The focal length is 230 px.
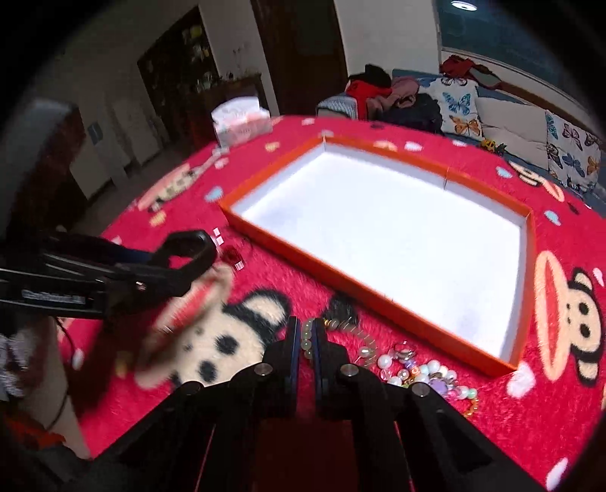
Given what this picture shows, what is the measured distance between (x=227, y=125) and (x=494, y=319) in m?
0.527

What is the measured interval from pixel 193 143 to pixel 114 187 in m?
2.152

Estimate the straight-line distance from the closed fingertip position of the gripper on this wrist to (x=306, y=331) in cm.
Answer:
3.2

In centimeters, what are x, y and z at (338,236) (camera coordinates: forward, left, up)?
(21.7, -3.3, 2.4)

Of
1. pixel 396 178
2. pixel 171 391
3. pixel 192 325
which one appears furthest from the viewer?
pixel 396 178

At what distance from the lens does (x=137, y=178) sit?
2783 millimetres

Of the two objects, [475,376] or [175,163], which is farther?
[175,163]

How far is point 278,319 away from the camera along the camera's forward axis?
17.4 cm

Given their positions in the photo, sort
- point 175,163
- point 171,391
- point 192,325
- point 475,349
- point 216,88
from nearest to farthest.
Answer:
point 475,349
point 171,391
point 192,325
point 216,88
point 175,163

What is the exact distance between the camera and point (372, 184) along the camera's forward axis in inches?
10.23

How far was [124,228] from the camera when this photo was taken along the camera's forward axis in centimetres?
33.5

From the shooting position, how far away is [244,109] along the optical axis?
0.432 m

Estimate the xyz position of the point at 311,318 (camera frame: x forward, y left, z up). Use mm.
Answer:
(171, -6, -42)

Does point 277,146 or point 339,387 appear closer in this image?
point 339,387

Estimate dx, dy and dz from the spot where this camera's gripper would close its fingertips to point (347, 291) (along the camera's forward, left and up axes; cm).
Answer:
(4.0, -3.2, 1.5)

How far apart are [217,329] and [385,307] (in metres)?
0.131

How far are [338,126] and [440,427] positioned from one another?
1.633 feet

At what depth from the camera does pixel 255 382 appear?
0.073 metres

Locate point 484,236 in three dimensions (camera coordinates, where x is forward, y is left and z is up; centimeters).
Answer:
(18.5, -18.5, 2.6)

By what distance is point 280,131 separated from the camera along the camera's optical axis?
17.81 inches

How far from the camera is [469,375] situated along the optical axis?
0.119 metres

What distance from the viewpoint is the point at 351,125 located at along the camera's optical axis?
415mm

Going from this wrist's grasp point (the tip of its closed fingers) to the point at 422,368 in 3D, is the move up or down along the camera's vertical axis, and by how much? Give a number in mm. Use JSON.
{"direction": "down", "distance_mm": 34}

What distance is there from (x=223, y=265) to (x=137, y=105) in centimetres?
472.4

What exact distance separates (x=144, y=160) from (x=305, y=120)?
13.919 feet

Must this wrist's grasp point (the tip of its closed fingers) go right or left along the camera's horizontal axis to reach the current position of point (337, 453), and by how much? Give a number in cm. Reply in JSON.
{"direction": "right", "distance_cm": 2.0}

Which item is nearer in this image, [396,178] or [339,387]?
[339,387]
